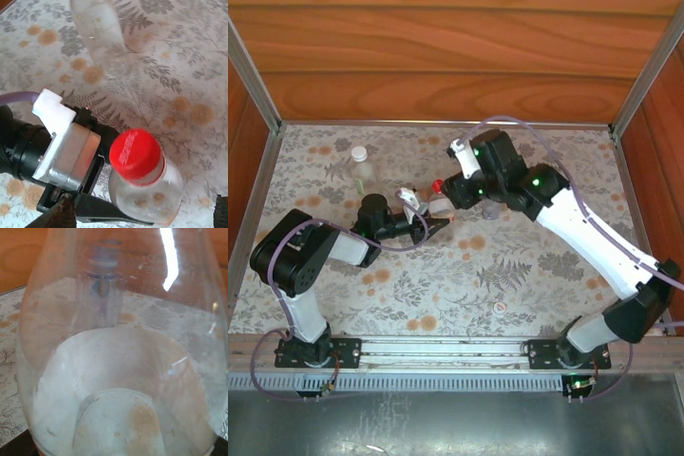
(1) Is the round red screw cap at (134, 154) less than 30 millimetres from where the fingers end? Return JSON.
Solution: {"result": false}
